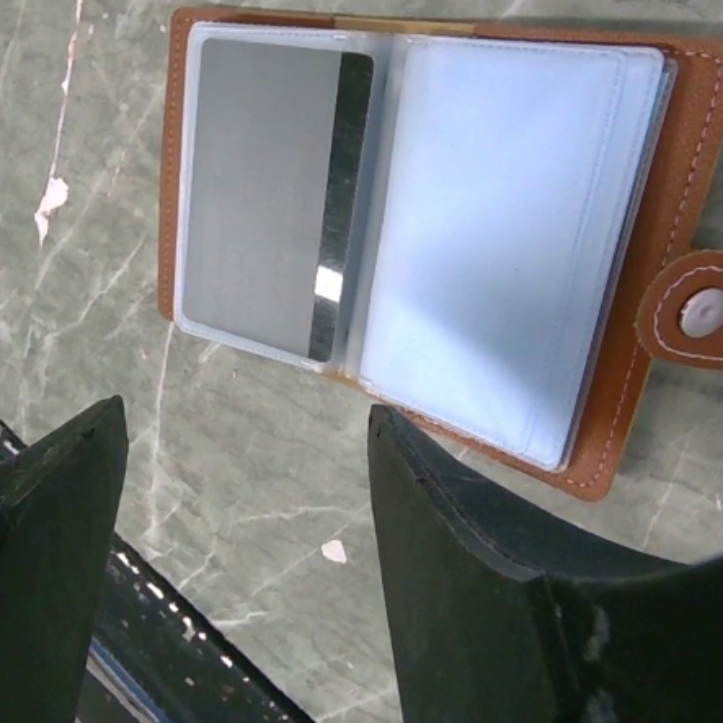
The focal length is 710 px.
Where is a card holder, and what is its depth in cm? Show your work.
Location: (490, 291)
Edge pixels: (459, 438), (484, 25)
Apparent span = √((484 - 459)² + (438 - 25)²) = 414 px
Real span ≈ 10.2 cm
Distance = focal length · real span / apparent span = 710 · 10.2 / 414 = 17.5 cm
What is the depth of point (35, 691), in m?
0.092
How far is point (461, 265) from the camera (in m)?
0.175
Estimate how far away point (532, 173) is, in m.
0.159
